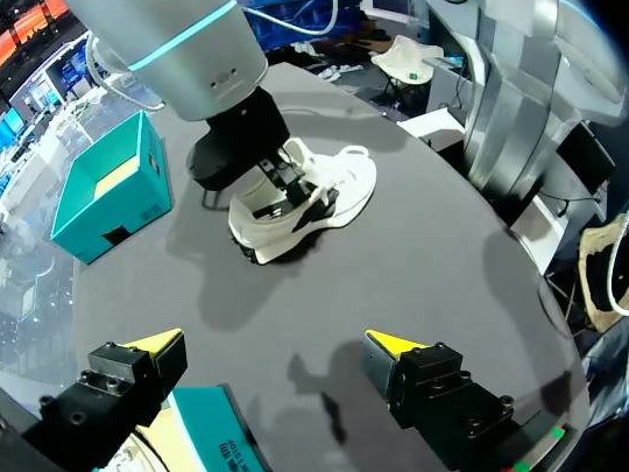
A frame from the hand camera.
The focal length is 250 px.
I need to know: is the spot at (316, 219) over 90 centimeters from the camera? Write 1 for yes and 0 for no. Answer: 0
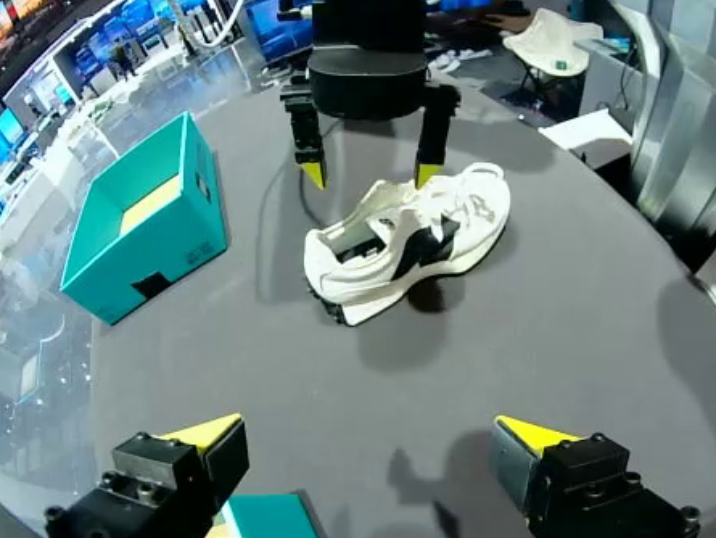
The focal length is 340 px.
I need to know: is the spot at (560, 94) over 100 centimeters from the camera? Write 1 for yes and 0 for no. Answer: 1
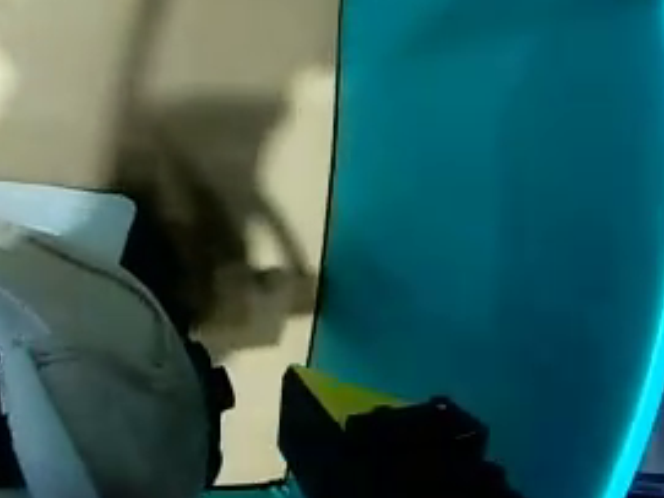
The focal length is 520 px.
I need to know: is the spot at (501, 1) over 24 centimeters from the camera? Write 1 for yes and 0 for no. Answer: 0
